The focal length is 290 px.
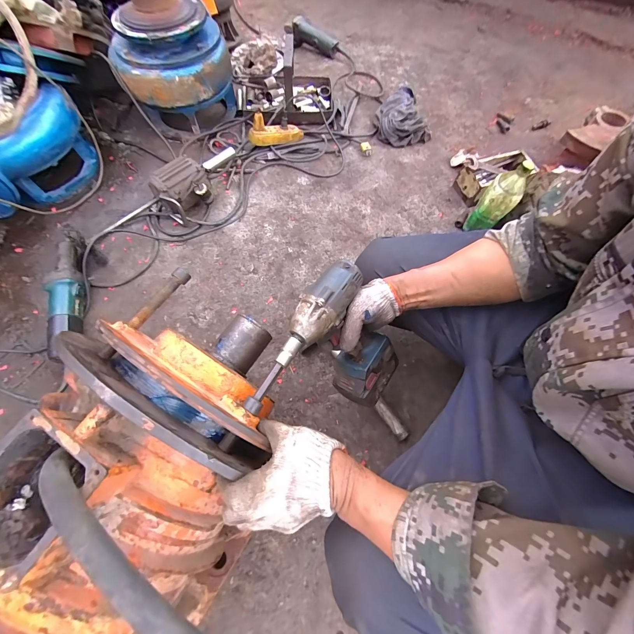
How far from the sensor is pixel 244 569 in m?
0.527

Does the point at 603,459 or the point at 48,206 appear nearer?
the point at 603,459

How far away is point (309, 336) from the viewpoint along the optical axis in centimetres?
38.1

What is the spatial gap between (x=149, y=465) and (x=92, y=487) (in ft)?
0.216

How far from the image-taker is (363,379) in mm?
476

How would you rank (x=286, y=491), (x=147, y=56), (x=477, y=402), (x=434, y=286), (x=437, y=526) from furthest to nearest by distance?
(x=147, y=56) > (x=434, y=286) > (x=477, y=402) > (x=286, y=491) > (x=437, y=526)

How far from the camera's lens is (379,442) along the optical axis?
2.014ft

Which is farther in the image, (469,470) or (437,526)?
(469,470)

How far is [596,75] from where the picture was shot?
1.091 metres

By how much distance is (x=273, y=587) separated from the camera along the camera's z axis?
519 mm

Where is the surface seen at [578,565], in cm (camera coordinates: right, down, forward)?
(19.9, 18.9, 21.8)

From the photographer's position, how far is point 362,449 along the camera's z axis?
0.612m

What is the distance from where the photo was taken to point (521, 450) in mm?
332

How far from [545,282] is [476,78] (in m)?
1.129

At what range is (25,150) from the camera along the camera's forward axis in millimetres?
726

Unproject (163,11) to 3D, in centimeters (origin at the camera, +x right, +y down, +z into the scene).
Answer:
(-39.6, -79.1, 74.1)

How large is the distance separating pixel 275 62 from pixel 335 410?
4.217ft

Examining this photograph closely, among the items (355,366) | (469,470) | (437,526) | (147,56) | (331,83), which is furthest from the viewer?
(331,83)

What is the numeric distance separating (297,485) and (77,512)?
183mm

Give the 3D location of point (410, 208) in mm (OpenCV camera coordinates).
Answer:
(286, -330, 872)

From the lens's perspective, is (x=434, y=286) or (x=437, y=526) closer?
(x=437, y=526)

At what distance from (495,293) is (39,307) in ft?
3.334

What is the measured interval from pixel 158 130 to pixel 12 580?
115.6cm
